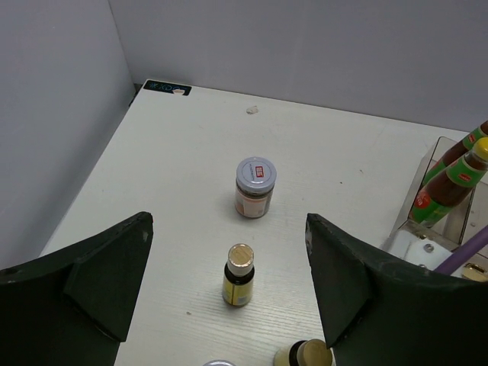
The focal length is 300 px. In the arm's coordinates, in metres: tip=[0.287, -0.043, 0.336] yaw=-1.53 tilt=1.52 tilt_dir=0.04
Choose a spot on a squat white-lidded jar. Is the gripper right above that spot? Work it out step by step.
Squat white-lidded jar: pixel (256, 174)
Spot straight below the gripper: (216, 337)
Gap right in the picture ≈ 0.048 m
Gap up in the picture ≈ 0.208 m
Picture right, in the arm's axes = (cos(yaw), sin(yaw)) = (cos(-1.53), sin(-1.53)) = (0.041, -0.999)
Picture up, in the arm's axes = (-sin(yaw), cos(yaw)) = (0.999, 0.041)
Move = gap right × picture right + gap up × picture up = 0.048 × (0.041, -0.999) + 0.208 × (0.999, 0.041) = (0.210, -0.039) m
Target = tip + move = (0.287, -0.043) + (0.210, -0.039) = (0.497, -0.082) m
Length of the move = √(0.210² + (-0.039)²) = 0.214 m
Lined up (within 0.02 m)? 0.214 ≥ 0.02, so no
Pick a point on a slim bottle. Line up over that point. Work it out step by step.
Slim bottle: pixel (451, 186)
Spot straight below the gripper: (216, 337)
Gap right in the picture ≈ 0.325 m
Gap up in the picture ≈ 0.179 m
Picture right, in the arm's axes = (cos(yaw), sin(yaw)) = (cos(-1.53), sin(-1.53)) = (0.041, -0.999)
Picture up, in the arm's axes = (-sin(yaw), cos(yaw)) = (0.999, 0.041)
Move = gap right × picture right + gap up × picture up = 0.325 × (0.041, -0.999) + 0.179 × (0.999, 0.041) = (0.192, -0.317) m
Target = tip + move = (0.287, -0.043) + (0.192, -0.317) = (0.479, -0.360) m
Length of the move = √(0.192² + (-0.317)²) = 0.371 m
Already lined up (within 0.02 m)? 0.371 ≥ 0.02, so no
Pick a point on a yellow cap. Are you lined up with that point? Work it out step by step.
Yellow cap: pixel (480, 148)
Spot straight below the gripper: (216, 337)
Gap right in the picture ≈ 0.321 m
Gap up in the picture ≈ 0.189 m
Picture right, in the arm's axes = (cos(yaw), sin(yaw)) = (cos(-1.53), sin(-1.53)) = (0.041, -0.999)
Picture up, in the arm's axes = (-sin(yaw), cos(yaw)) = (0.999, 0.041)
Move = gap right × picture right + gap up × picture up = 0.321 × (0.041, -0.999) + 0.189 × (0.999, 0.041) = (0.202, -0.313) m
Target = tip + move = (0.287, -0.043) + (0.202, -0.313) = (0.489, -0.356) m
Length of the move = √(0.202² + (-0.313)²) = 0.373 m
Lined up (within 0.02 m)? 0.373 ≥ 0.02, so no
